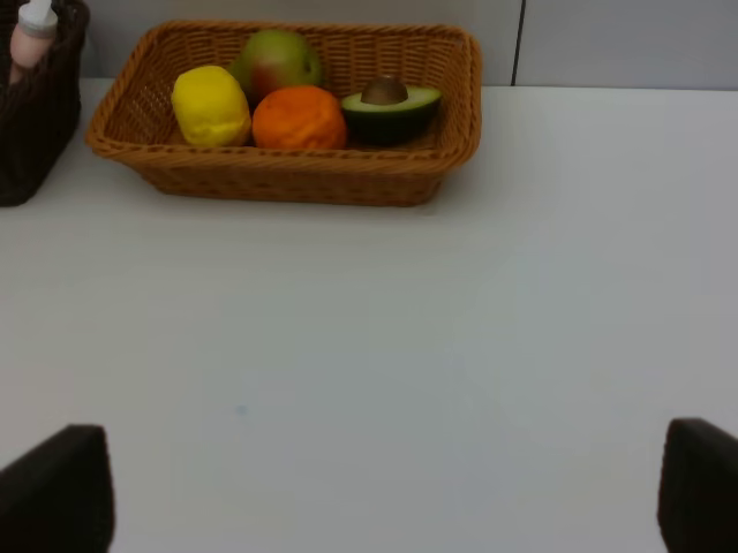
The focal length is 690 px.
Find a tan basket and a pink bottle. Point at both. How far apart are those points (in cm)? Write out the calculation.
Tan basket: at (290, 177), depth ≈ 53.0 cm
Pink bottle: at (31, 35), depth ≈ 55.4 cm
Offset across the image ≈ 23.6 cm
Depth offset = 55.4 - 53.0 = 2.4 cm
Distance = sqrt(offset across the image^2 + depth offset^2) = sqrt(23.6^2 + 2.4^2) = 23.7 cm
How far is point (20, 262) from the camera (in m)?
0.537
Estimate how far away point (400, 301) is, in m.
0.496
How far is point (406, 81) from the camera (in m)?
0.634
